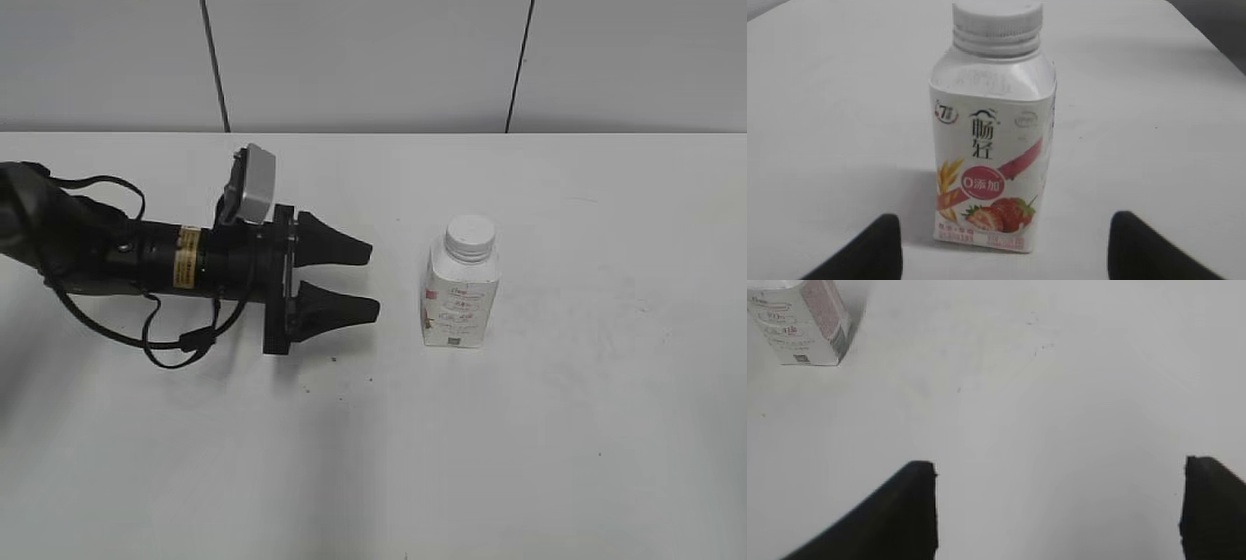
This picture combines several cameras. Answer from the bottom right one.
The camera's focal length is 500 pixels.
How far to the left or right of where the gripper is pointing is the bottle located at column 796, row 296?
Left 0.194 metres.

How far does the TCP still need to travel forward to reach the level of the bottle located at column 796, row 296?
0.284 metres.

